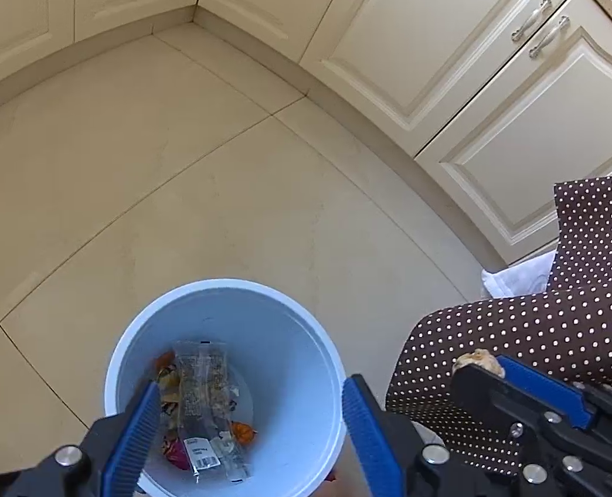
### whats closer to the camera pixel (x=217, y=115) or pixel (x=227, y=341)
Pixel (x=227, y=341), it seems.

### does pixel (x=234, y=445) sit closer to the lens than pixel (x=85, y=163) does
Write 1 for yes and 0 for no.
1

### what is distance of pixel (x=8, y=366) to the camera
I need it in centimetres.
I'd estimate 39.0cm.

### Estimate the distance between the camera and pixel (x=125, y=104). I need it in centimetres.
Approximately 70.8cm.

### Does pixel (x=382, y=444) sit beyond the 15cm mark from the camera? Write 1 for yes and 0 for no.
0

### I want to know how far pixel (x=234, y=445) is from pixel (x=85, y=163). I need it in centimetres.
It comes to 58.2cm.

